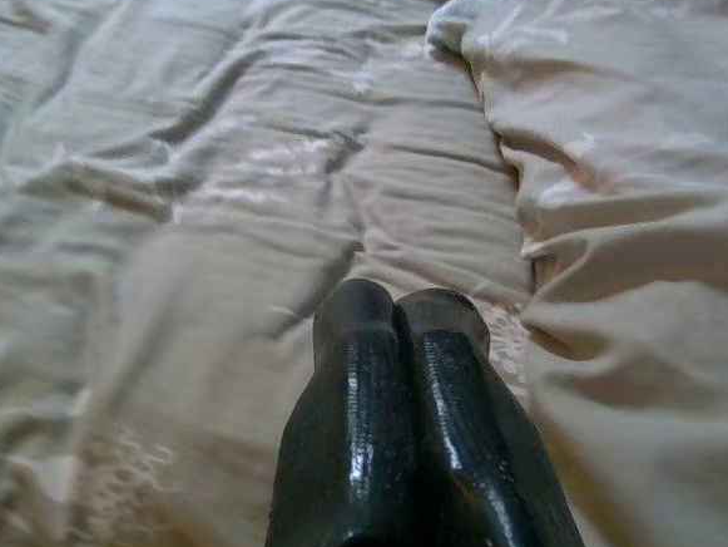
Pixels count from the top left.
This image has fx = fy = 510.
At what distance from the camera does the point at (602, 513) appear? About 177 millimeters from the camera.
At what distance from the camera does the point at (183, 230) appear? About 346 millimeters from the camera.
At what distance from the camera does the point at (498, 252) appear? About 347 millimeters from the camera.
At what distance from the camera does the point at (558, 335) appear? About 241 millimeters from the camera.
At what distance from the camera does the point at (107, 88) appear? About 446 millimeters from the camera.
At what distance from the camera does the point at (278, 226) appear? About 357 millimeters from the camera.
